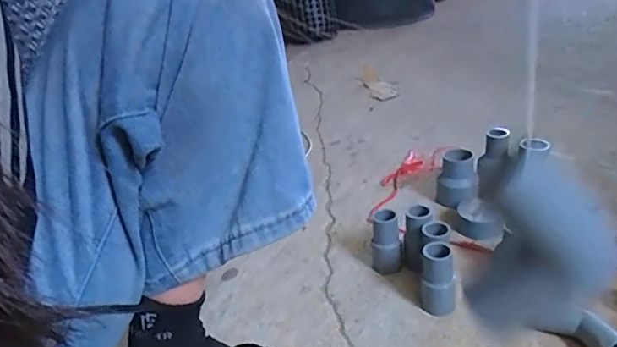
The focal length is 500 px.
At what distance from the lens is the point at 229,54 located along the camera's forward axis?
0.343 m

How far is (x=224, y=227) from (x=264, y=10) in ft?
0.581

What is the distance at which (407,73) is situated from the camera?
173.1 cm

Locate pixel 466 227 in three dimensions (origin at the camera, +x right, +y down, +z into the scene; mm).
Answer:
(224, 76, 710)

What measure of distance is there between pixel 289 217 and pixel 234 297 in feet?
0.957

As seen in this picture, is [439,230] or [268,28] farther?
[439,230]

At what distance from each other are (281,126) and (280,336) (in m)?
0.300

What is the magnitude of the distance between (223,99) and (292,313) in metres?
0.346

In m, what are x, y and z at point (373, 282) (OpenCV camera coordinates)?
(0.085, 0.142, 0.653)

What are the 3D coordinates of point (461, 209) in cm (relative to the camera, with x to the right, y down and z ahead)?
(22.0, 5.1, 71.4)

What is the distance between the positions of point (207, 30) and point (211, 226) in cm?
16.7

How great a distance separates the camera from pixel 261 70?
14.83 inches

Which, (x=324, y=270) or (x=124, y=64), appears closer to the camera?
(x=124, y=64)

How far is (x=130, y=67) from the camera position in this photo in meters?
0.305

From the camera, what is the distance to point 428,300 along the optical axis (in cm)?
59.5

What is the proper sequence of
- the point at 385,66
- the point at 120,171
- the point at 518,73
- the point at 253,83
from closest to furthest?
1. the point at 120,171
2. the point at 253,83
3. the point at 518,73
4. the point at 385,66

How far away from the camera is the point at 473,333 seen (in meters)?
0.560

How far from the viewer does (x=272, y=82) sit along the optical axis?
1.249ft

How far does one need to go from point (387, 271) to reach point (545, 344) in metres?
0.209

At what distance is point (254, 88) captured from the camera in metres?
0.381

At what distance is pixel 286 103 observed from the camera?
388 millimetres

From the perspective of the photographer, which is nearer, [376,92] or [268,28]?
[268,28]

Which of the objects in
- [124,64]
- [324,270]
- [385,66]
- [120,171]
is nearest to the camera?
[124,64]
